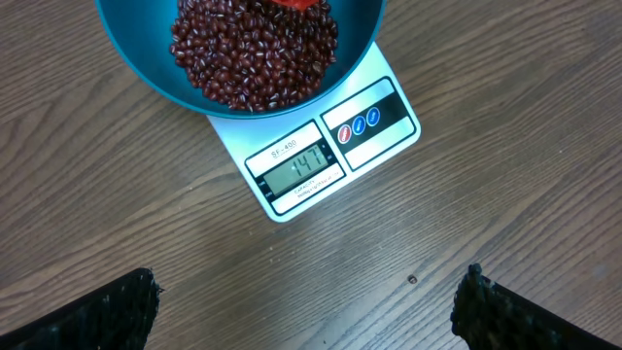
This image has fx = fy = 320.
gripper-frame in-plane end effector move to the blue bowl at [137, 19] = left: 114 mm / up: 74 mm
distance from fingertips to the bean-filled bowl at [243, 58] = 173 mm
fingertips to the blue bowl at [137, 19] along approach axis = 158 mm
camera-to-white scale at [303, 152] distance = 264 mm
